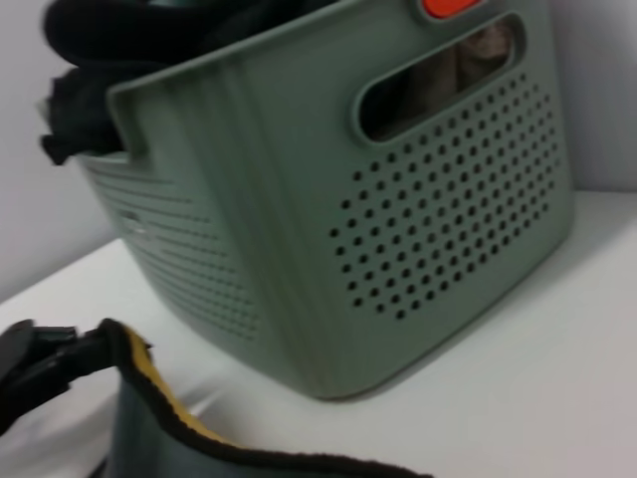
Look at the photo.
<question>When you look at this picture and think about how far things are from the camera, which would you say is nearer, point 255,346 or point 1,92?</question>
<answer>point 255,346</answer>
<question>how far is point 255,346 from point 562,178 in real life
(Unit: centimeters)</question>
<answer>22.4</answer>
<question>From where this photo was taken, how far away is point 518,210 (centimeters)?</question>
<answer>36.8</answer>
